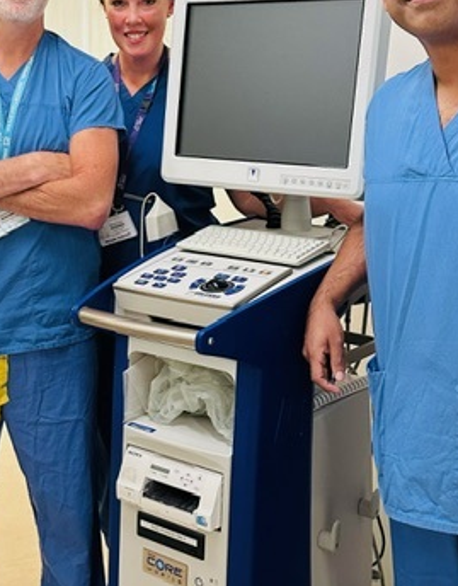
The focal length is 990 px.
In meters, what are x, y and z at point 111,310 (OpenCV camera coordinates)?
(-0.22, 0.03, 1.82)

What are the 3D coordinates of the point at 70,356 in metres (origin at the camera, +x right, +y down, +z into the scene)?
(-0.32, 0.13, 2.02)

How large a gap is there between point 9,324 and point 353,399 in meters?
0.69

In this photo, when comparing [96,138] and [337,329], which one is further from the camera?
[96,138]

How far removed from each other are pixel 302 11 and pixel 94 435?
988 mm

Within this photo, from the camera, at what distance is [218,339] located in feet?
5.04

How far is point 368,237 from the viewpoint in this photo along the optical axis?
5.02 ft

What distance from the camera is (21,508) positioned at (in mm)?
3174

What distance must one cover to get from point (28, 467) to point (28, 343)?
29 centimetres

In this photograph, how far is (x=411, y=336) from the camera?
56.9 inches

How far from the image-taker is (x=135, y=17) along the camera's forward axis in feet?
6.82

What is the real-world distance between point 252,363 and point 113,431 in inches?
14.6

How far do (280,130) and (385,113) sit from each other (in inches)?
10.0

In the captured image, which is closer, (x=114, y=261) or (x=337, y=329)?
(x=337, y=329)

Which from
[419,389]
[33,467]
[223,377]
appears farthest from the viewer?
[33,467]

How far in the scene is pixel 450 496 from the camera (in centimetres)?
143

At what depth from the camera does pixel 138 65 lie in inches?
84.1

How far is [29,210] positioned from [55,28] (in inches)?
191

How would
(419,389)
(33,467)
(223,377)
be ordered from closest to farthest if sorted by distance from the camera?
1. (419,389)
2. (223,377)
3. (33,467)

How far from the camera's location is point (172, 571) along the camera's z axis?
1747mm

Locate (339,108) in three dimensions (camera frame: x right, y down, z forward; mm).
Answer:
(185, -308, 1681)

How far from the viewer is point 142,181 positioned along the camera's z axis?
2115 millimetres

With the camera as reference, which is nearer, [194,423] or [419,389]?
[419,389]
